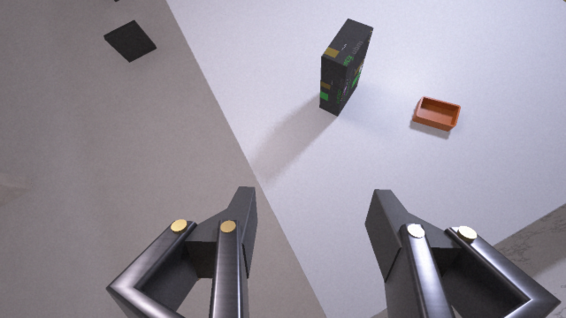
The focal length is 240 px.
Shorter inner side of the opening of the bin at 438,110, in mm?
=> 43
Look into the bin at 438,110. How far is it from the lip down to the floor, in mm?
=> 19
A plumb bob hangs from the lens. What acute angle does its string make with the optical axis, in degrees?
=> 19
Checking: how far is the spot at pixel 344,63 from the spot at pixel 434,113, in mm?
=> 250
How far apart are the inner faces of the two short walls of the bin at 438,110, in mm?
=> 66
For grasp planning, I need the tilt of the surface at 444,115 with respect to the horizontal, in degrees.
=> 0
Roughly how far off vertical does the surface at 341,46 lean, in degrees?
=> 90
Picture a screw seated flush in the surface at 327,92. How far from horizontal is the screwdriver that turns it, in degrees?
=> 0
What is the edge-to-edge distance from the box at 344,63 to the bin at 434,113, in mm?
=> 127
